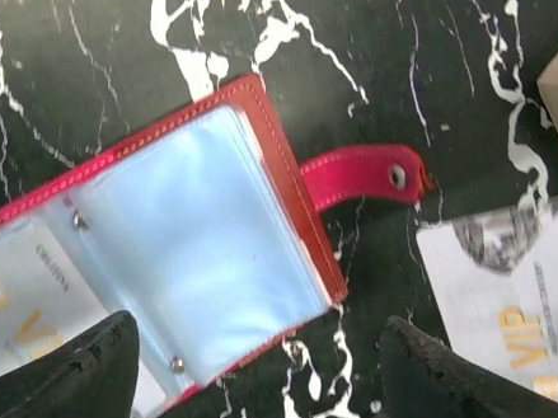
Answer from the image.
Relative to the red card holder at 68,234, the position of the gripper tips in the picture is lower.
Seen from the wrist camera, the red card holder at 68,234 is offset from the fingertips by 6.4 cm left.
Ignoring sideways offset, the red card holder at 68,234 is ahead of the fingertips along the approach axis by 4.2 cm.
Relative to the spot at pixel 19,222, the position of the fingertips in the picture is lower.
